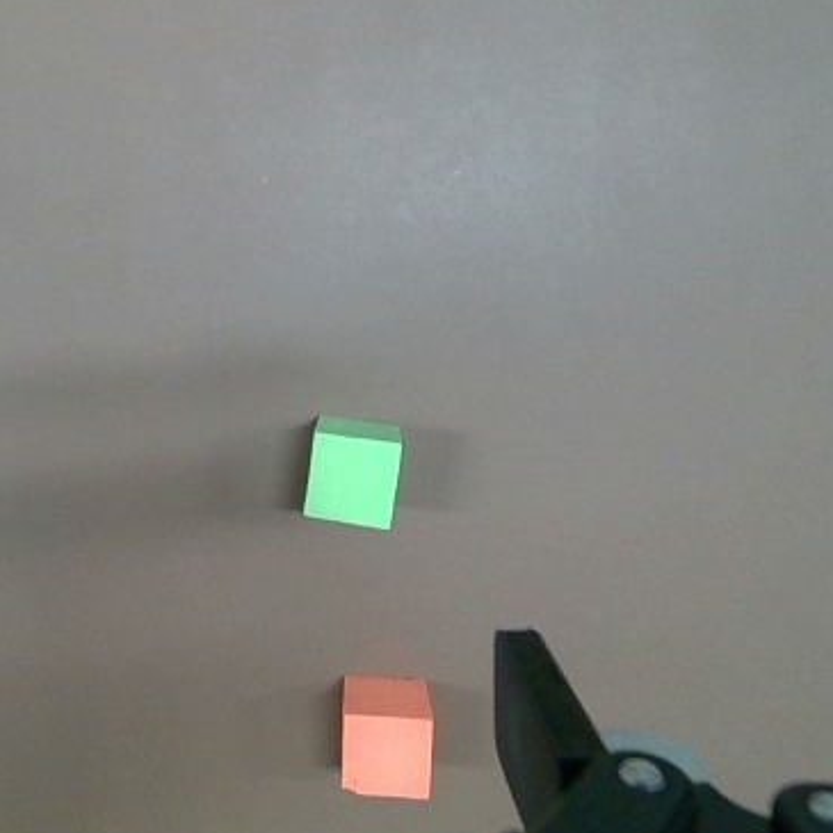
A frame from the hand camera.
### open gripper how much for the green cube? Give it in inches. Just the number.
2.3

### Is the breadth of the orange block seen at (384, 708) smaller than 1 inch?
No

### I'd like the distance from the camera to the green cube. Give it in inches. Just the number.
23.5

